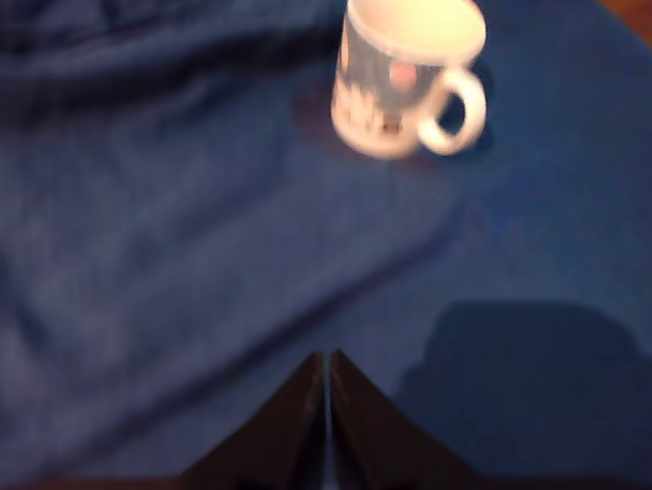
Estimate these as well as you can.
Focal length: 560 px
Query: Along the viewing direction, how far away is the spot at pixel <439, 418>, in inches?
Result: 10.5 in
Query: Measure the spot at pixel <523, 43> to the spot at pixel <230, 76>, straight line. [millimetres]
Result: 241 mm
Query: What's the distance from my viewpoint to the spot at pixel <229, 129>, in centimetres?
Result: 34.5 cm
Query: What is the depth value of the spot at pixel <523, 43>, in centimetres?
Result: 44.8 cm
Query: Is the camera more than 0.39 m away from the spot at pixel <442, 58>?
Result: No
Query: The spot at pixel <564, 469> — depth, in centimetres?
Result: 26.5 cm
